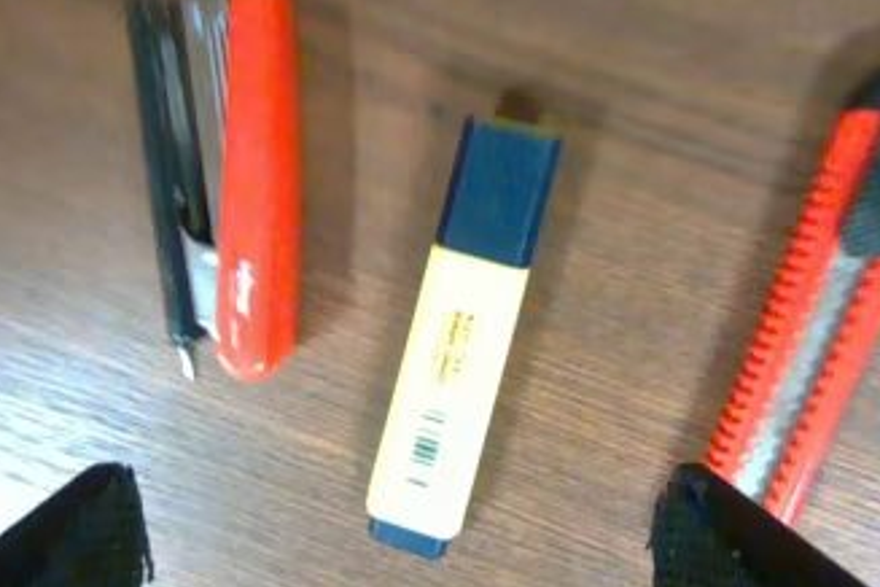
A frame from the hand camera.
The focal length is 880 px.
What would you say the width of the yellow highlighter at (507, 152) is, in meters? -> 0.024 m or so.
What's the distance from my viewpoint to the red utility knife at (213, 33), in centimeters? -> Roughly 22.5 cm.
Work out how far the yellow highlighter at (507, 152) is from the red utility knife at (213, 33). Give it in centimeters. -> Approximately 8.1 cm.
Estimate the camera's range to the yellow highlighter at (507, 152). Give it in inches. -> Around 8.3 in.
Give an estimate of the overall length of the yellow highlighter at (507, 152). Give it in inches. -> Roughly 4.6 in at its longest.
